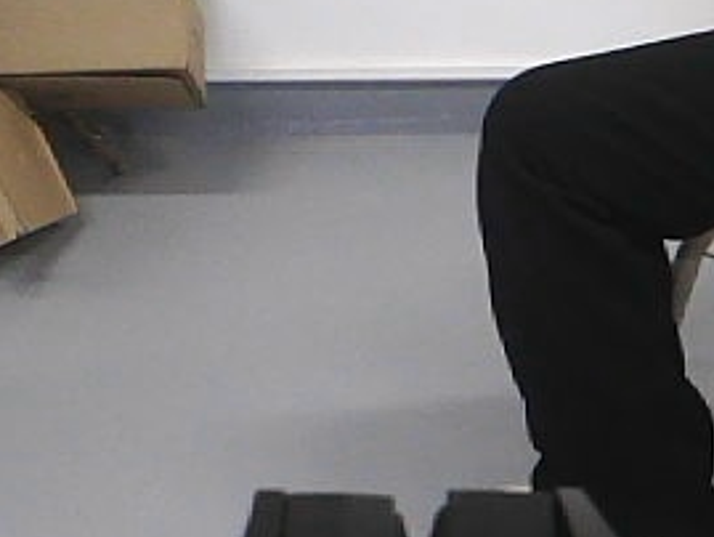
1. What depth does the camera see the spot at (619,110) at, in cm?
119cm
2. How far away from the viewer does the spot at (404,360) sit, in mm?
1742mm
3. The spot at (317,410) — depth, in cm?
166cm
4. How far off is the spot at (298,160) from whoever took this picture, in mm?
2286mm
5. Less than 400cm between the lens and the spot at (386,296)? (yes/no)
Yes
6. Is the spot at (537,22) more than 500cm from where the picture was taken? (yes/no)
No
